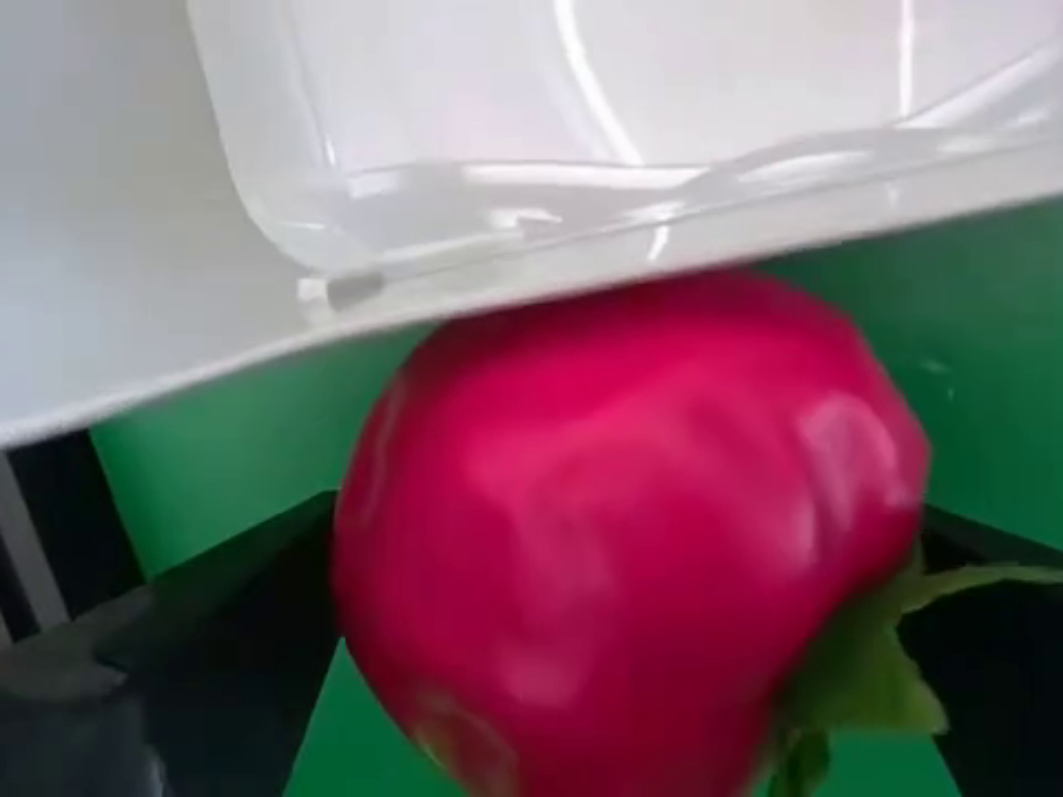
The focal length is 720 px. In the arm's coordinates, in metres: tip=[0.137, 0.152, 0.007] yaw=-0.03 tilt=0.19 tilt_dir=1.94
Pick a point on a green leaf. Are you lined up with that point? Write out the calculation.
Green leaf: at (811, 760)
Spot straight below the gripper: (594, 530)
Gap right in the image ≈ 0.026 m
Gap up in the image ≈ -0.017 m
Image right, in the arm's axes = (cos(yaw), sin(yaw)) = (cos(-0.03), sin(-0.03)) = (1.000, -0.030)
Image up, in the arm's axes = (-sin(yaw), cos(yaw)) = (0.030, 1.000)
Move = gap right × image right + gap up × image up = 0.026 × (1.000, -0.030) + (-0.017) × (0.030, 1.000) = (0.025, -0.018) m
New position = tip + move = (0.137, 0.152) + (0.025, -0.018) = (0.162, 0.134) m
Length of the move = √(0.025² + (-0.018)²) = 0.031 m
Lined up (within 0.02 m)? 0.031 ≥ 0.02, so no
